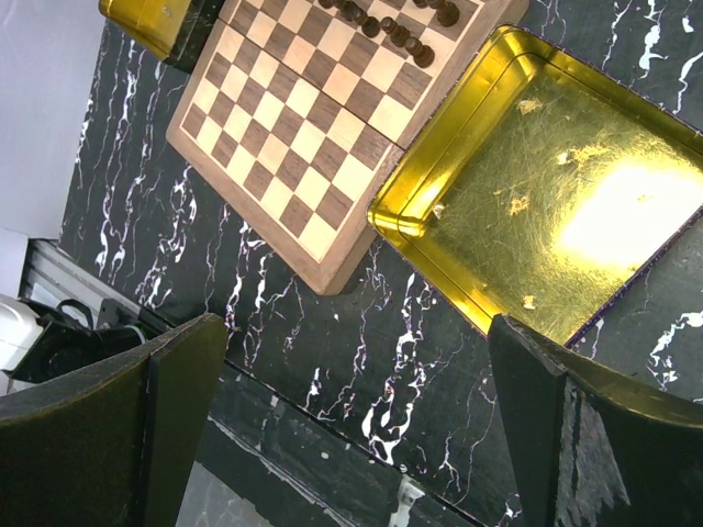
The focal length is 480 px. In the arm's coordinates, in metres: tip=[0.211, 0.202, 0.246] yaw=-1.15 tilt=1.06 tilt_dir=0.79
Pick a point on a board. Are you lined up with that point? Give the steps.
Board: pixel (308, 99)
Spot straight below the gripper: (536, 314)
Gap right in the image ≈ -0.188 m
Gap up in the image ≈ 0.192 m
Image right, in the arm's axes = (cos(yaw), sin(yaw)) = (cos(-1.15), sin(-1.15)) = (0.408, -0.913)
Image up, in the arm's axes = (-sin(yaw), cos(yaw)) = (0.913, 0.408)
Move = gap right * image right + gap up * image up = -0.188 * (0.408, -0.913) + 0.192 * (0.913, 0.408) = (0.099, 0.250) m
New position = tip + move = (0.211, 0.202) + (0.099, 0.250) = (0.310, 0.452) m
Length of the move = sqrt(0.099^2 + 0.250^2) = 0.269 m
Lined up (within 0.02 m)? 0.269 >= 0.02, so no
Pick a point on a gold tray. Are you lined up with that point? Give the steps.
Gold tray: pixel (554, 178)
Spot straight below the gripper: (536, 314)
Gap right in the image ≈ 0.017 m
Gap up in the image ≈ 0.097 m
Image right, in the arm's axes = (cos(yaw), sin(yaw)) = (cos(-1.15), sin(-1.15)) = (0.408, -0.913)
Image up, in the arm's axes = (-sin(yaw), cos(yaw)) = (0.913, 0.408)
Move = gap right * image right + gap up * image up = 0.017 * (0.408, -0.913) + 0.097 * (0.913, 0.408) = (0.095, 0.024) m
New position = tip + move = (0.211, 0.202) + (0.095, 0.024) = (0.306, 0.226) m
Length of the move = sqrt(0.095^2 + 0.024^2) = 0.098 m
Lined up (within 0.02 m)? 0.098 >= 0.02, so no
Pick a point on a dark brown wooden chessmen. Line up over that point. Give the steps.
Dark brown wooden chessmen: pixel (417, 49)
Spot straight below the gripper: (536, 314)
Gap right in the image ≈ -0.068 m
Gap up in the image ≈ 0.196 m
Image right, in the arm's axes = (cos(yaw), sin(yaw)) = (cos(-1.15), sin(-1.15)) = (0.408, -0.913)
Image up, in the arm's axes = (-sin(yaw), cos(yaw)) = (0.913, 0.408)
Move = gap right * image right + gap up * image up = -0.068 * (0.408, -0.913) + 0.196 * (0.913, 0.408) = (0.151, 0.142) m
New position = tip + move = (0.211, 0.202) + (0.151, 0.142) = (0.362, 0.344) m
Length of the move = sqrt(0.151^2 + 0.142^2) = 0.207 m
Lined up before moving (within 0.02 m)? 0.207 >= 0.02, so no
